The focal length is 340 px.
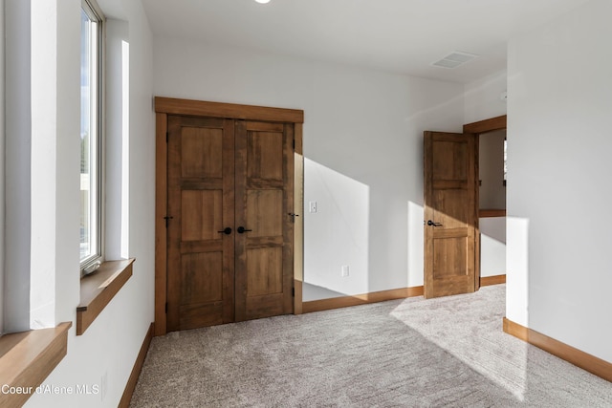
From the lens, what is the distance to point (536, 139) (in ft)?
9.74

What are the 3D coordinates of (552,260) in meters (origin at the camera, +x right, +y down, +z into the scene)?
(2.07, 0.47, 2.85)

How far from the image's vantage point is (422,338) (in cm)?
307

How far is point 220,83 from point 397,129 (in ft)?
7.11

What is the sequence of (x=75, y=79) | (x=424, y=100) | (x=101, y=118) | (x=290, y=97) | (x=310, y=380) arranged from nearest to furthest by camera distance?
(x=75, y=79), (x=101, y=118), (x=310, y=380), (x=290, y=97), (x=424, y=100)

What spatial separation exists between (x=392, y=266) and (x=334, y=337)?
1422mm

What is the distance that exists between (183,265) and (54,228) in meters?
2.37

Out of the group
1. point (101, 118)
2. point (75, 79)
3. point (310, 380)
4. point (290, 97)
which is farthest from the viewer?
point (290, 97)

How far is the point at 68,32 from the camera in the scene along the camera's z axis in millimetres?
1173

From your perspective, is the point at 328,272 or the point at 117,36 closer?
the point at 117,36

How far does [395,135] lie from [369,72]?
2.68 feet

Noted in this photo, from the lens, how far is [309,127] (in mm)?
3746

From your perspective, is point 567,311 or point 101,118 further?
point 567,311

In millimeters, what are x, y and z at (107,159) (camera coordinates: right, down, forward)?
(-1199, -272, 2051)

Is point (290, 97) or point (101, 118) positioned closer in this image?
point (101, 118)

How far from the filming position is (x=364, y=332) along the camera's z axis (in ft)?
10.6

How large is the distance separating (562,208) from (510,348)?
125 cm

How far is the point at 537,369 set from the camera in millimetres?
2561

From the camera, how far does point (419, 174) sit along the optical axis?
171 inches

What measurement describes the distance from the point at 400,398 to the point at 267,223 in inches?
80.9

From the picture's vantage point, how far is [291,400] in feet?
7.09

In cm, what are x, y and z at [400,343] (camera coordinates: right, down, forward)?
(83, 123, 298)

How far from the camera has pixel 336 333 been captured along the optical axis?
126 inches
